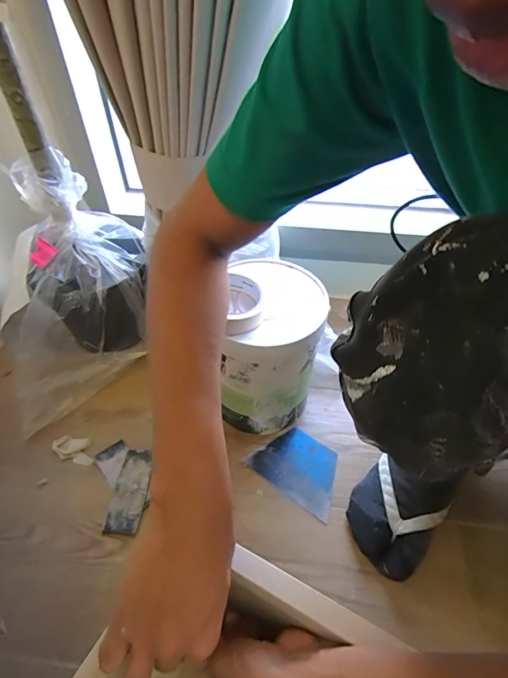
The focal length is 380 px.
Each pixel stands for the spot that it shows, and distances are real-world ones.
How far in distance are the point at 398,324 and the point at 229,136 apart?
0.21 meters

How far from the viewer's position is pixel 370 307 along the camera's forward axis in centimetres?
20.3

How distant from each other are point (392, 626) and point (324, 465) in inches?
7.96

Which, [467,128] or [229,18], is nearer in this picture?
[467,128]

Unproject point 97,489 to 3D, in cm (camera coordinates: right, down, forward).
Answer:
(-22.4, 21.6, 54.1)

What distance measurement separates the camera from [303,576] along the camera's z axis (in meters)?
0.48

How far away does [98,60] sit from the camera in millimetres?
433

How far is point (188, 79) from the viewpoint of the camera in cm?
39.7

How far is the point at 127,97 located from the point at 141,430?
0.46 meters

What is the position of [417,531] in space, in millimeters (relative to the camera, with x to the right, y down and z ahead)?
(202, 237, 467)

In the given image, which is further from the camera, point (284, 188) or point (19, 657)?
point (19, 657)

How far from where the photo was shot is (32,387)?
64.1cm

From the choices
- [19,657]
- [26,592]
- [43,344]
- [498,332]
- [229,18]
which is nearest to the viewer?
[498,332]

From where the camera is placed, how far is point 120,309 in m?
0.63

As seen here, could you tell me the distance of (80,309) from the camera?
567 mm

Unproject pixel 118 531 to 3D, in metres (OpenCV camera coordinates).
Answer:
(-0.179, 0.255, 0.501)

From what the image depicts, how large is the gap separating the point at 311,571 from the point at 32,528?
0.37 meters

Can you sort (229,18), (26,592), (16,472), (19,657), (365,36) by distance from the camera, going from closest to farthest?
(365,36), (229,18), (19,657), (26,592), (16,472)

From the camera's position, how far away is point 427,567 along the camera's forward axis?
0.48 meters

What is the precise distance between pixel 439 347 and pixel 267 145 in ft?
0.65

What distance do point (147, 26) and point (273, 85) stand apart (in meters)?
0.21

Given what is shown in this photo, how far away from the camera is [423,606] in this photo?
0.45 meters

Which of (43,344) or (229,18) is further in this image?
(43,344)
